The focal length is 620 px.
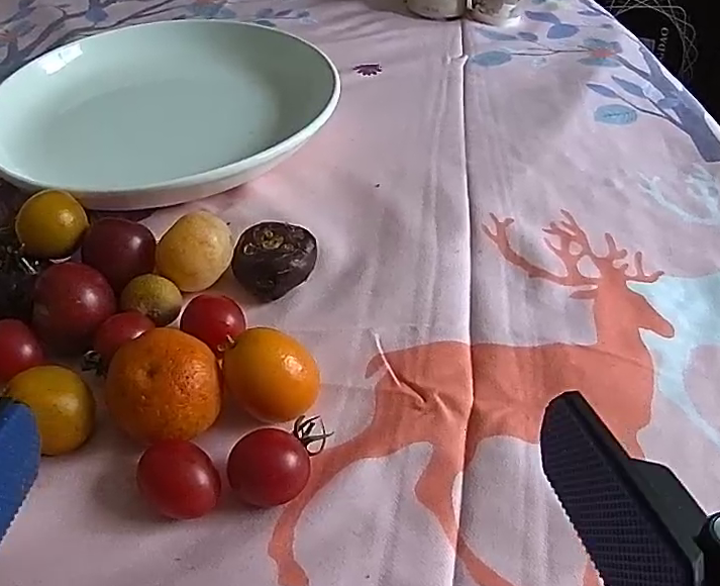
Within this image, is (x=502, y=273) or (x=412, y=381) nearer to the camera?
(x=412, y=381)

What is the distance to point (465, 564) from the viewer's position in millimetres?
205

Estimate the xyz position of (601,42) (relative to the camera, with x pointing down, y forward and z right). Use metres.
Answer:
(-0.236, 0.541, 0.242)

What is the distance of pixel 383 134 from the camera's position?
42.2 centimetres

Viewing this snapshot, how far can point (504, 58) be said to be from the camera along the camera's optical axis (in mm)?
522

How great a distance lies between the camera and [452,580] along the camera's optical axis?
0.655 feet

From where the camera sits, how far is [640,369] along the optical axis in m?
0.278

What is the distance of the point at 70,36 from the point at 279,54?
0.829 feet

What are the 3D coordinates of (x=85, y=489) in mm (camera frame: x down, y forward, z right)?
(79, 218, -104)

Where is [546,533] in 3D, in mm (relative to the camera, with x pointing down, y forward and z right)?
(91, 213, 71)

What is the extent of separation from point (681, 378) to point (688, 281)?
0.243 ft

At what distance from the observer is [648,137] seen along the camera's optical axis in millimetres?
426

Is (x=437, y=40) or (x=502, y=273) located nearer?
(x=502, y=273)

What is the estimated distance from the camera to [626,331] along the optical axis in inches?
11.65

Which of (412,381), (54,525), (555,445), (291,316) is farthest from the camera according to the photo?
(291,316)

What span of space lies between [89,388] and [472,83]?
0.383m

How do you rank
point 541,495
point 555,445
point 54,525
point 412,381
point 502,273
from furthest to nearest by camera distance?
point 502,273
point 412,381
point 541,495
point 54,525
point 555,445

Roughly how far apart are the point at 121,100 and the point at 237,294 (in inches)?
9.01

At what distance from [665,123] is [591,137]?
0.082 meters

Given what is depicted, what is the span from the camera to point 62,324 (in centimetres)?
25.2

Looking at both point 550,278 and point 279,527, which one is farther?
point 550,278

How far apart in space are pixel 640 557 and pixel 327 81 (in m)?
0.389

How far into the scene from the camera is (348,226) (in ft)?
1.141
